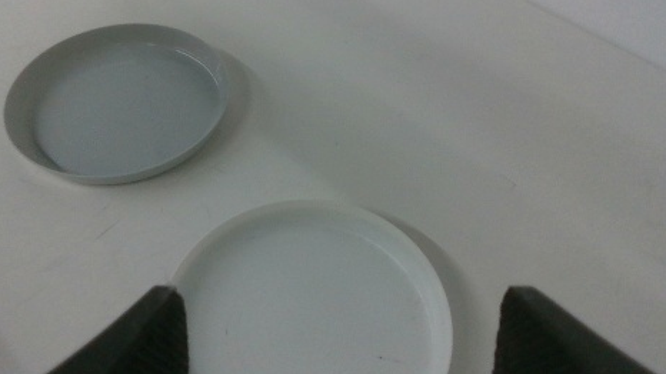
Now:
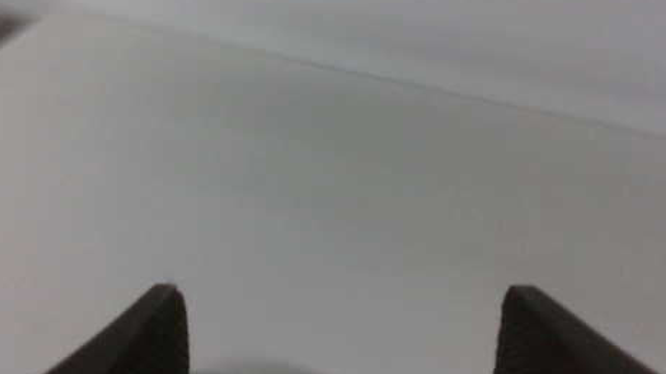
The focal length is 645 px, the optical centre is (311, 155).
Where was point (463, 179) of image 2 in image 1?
[646, 132]
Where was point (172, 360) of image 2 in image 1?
on the gripper
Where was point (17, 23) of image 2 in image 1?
out of view
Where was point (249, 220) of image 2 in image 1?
[431, 102]
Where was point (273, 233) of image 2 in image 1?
[450, 120]
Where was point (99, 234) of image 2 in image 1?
[296, 70]
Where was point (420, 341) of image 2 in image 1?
[560, 253]
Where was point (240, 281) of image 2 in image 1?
[410, 149]
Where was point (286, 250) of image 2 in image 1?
[458, 138]
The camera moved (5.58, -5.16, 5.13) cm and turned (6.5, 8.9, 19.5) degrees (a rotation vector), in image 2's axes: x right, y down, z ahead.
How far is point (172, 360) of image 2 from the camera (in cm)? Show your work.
Same point in image 1: it moves with the camera, so can't triangulate
Depth by eye ≈ 10.5 cm
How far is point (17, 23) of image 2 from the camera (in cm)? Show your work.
Same point in image 1: out of view, so can't triangulate
Depth by eye ≈ 76.6 cm
